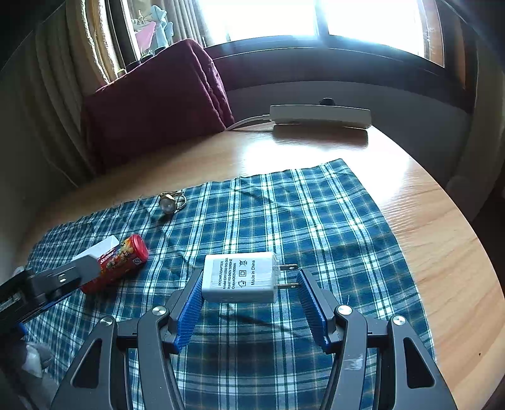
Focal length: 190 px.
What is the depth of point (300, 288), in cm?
10.4
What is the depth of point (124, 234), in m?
0.213
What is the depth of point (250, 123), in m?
0.376
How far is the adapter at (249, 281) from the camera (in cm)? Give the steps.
Actual size ≈ 3.0 cm
Edges: (249, 252), (249, 302)
Size in pixels = 302 − 252 = 50 px
Depth = focal length × actual size / size in pixels = 190 × 3.0 / 50 = 11.4 cm
